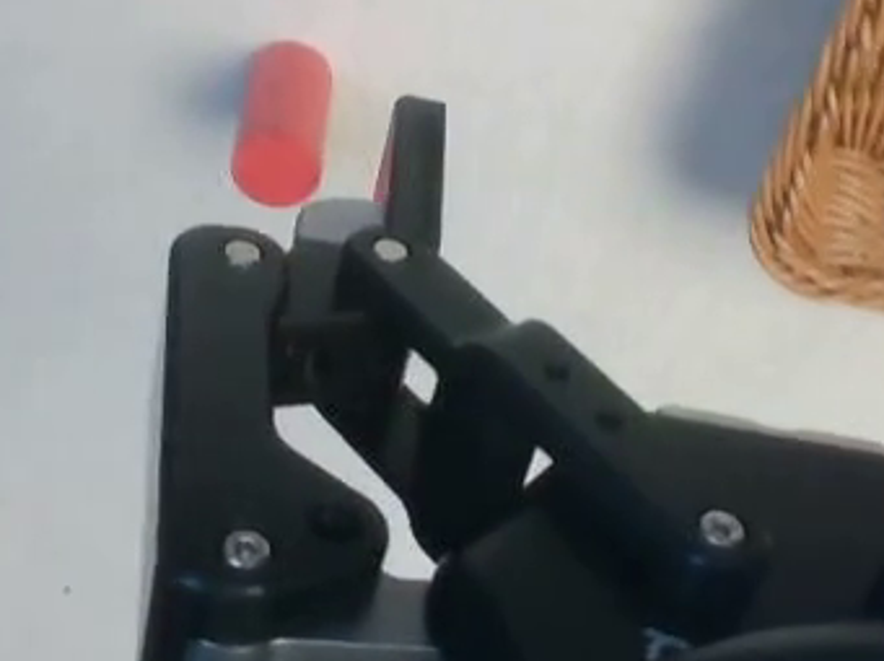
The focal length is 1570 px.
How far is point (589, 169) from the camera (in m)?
0.576
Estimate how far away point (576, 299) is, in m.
0.616
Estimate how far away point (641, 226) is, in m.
0.593
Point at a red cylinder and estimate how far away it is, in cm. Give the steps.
Location: (291, 76)
Opposite edges: (243, 116), (324, 132)
Span in the image = √((324 - 243)² + (132 - 116)²) = 83 px
Physical span ≈ 2.6 cm
Depth = focal length · physical span / span in the image = 1570 · 2.6 / 83 = 49.2 cm
